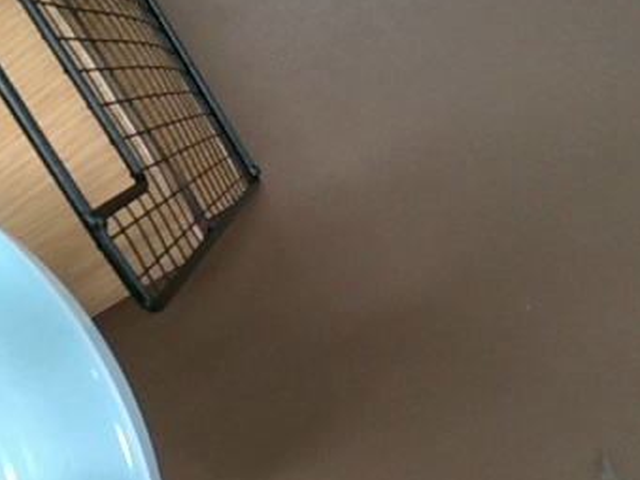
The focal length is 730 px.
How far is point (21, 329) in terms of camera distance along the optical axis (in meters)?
0.155

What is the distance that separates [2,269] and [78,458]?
4.6cm

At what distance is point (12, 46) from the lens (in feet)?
0.868

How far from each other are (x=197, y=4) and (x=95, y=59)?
0.540ft

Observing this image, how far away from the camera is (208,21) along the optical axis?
1.363 feet

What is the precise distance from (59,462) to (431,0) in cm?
32.8

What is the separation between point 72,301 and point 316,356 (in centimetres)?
31.8

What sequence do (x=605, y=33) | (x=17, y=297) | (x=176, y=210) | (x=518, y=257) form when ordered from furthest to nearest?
(x=518, y=257) > (x=605, y=33) > (x=176, y=210) > (x=17, y=297)

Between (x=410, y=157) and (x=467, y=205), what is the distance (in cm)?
4.2

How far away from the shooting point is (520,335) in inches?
17.71

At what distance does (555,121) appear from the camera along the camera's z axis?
0.422 meters

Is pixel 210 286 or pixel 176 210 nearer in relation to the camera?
pixel 176 210

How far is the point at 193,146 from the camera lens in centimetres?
32.8

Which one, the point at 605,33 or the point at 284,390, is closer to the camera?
the point at 605,33

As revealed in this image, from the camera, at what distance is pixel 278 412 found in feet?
1.532

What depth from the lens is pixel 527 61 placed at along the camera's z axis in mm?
415

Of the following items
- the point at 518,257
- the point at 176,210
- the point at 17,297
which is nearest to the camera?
the point at 17,297

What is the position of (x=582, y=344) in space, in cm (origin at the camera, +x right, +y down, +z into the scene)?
(15.2, 6.3, 45.0)

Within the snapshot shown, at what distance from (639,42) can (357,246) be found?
0.580 ft

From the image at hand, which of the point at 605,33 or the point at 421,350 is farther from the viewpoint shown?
the point at 421,350

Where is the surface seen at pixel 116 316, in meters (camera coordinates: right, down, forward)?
(-0.131, 0.049, 0.456)

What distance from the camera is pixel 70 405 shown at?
15.6cm

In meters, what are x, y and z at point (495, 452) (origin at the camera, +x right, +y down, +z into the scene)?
(0.109, 0.134, 0.468)
